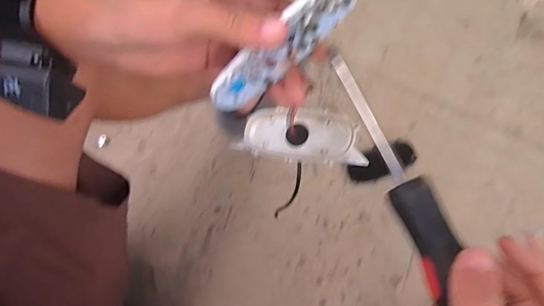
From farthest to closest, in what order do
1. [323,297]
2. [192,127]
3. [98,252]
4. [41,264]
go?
1. [192,127]
2. [323,297]
3. [98,252]
4. [41,264]

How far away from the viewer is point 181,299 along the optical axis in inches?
25.18

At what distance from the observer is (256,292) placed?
0.639 meters

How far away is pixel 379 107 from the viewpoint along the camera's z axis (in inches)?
28.16

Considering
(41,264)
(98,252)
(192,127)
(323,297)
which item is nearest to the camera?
(41,264)

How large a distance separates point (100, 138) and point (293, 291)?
42.8cm

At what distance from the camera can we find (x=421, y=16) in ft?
2.485

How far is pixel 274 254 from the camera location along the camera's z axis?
0.648 metres

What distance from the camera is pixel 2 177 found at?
0.335m

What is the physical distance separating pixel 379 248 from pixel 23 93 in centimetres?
55.1

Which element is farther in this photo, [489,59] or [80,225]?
[489,59]

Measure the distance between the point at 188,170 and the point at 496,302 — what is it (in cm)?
57.7

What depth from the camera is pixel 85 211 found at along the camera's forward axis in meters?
0.405

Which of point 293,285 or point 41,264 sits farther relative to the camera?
point 293,285

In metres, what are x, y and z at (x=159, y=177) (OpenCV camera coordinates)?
(-0.194, 0.042, 0.684)

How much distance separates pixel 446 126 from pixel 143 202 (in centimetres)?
56.9

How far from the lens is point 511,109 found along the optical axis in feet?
2.264

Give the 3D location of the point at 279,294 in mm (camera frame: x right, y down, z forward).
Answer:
(14, 233, 636)

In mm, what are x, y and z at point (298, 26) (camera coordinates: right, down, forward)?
(17, -77, 227)

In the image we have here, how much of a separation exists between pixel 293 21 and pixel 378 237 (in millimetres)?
505

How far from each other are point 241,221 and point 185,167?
13.9cm

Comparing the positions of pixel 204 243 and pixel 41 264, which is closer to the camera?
pixel 41 264

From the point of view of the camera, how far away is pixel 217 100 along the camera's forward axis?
0.257 meters
